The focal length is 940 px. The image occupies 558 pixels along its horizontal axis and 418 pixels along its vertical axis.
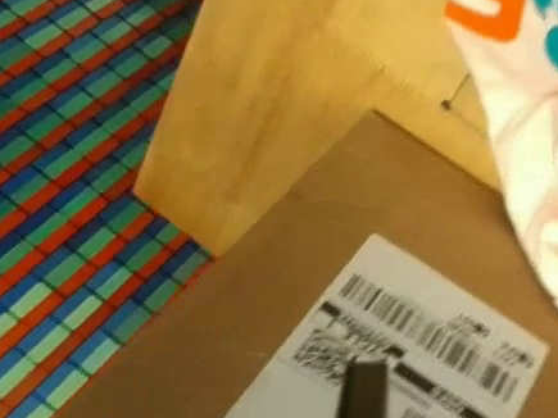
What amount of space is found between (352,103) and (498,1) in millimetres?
143

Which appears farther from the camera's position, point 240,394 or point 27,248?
point 27,248

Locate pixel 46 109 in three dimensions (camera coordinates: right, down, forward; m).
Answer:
(-0.220, -0.094, 0.967)

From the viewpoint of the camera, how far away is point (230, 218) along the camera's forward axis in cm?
62.7

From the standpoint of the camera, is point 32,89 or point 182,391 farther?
point 32,89

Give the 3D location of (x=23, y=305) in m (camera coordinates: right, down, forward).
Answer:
(-0.211, 0.083, 0.829)

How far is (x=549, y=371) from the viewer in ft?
1.414

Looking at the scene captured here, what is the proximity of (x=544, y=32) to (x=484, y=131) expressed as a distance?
0.111m

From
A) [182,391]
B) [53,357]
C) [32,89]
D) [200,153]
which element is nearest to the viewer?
[182,391]

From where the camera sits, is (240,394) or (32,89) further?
(32,89)

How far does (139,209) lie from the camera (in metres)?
0.930

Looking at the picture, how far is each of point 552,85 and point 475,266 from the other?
107mm

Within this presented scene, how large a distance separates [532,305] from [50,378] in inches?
18.53

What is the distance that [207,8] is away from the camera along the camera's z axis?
1.769ft

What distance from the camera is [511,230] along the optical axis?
49.1cm

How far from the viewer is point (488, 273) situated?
0.463 meters

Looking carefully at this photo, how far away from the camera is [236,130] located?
58.2 cm

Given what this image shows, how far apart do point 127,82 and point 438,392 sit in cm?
69.4

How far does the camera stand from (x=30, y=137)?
94.0 cm

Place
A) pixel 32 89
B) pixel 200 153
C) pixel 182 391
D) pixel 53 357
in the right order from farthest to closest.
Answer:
pixel 32 89 → pixel 53 357 → pixel 200 153 → pixel 182 391

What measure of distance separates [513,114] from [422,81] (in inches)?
2.98

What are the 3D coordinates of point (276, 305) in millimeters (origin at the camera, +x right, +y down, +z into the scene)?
(-1, 42, 410)

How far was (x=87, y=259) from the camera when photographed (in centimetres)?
87.7
